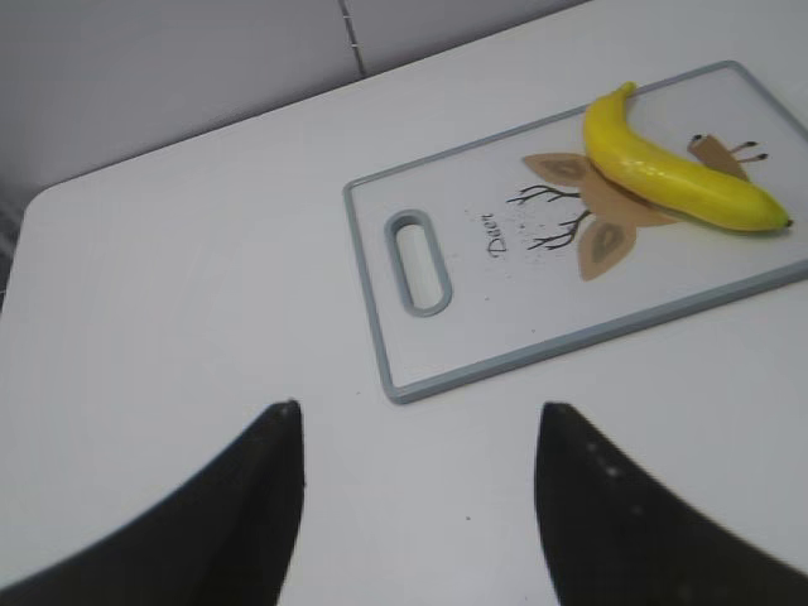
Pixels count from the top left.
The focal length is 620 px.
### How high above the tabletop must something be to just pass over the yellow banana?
40 millimeters

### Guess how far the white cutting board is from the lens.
461 millimeters

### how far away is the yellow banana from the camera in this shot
461 millimeters

